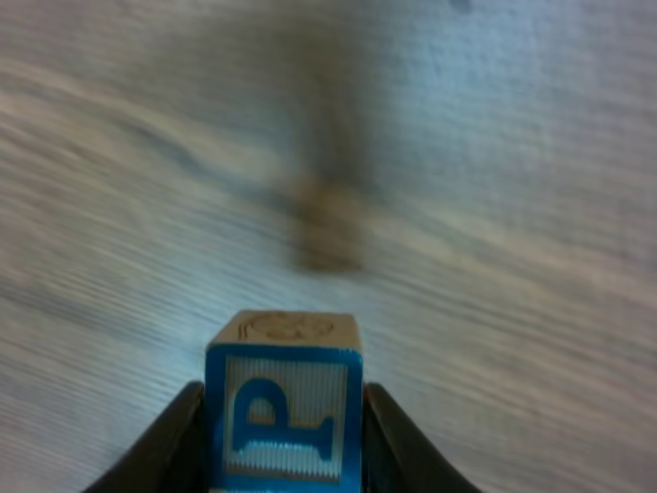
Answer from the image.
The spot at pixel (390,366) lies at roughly 15 centimetres from the camera.
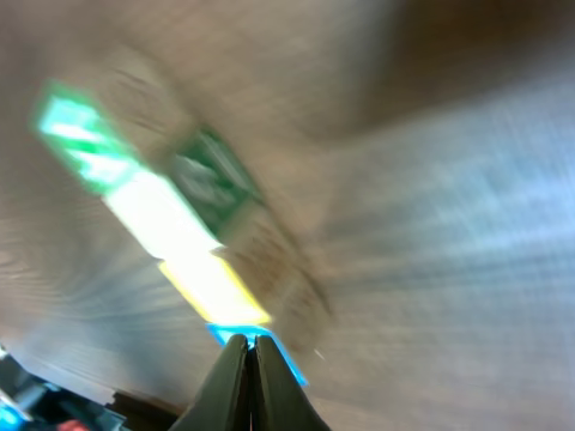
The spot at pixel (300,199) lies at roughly 13 centimetres from the camera.
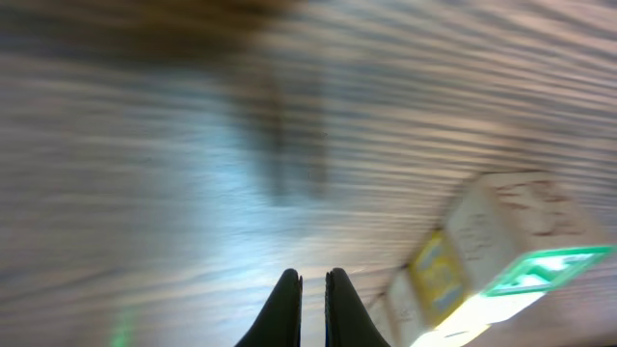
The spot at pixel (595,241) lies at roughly 9 centimetres from the camera.
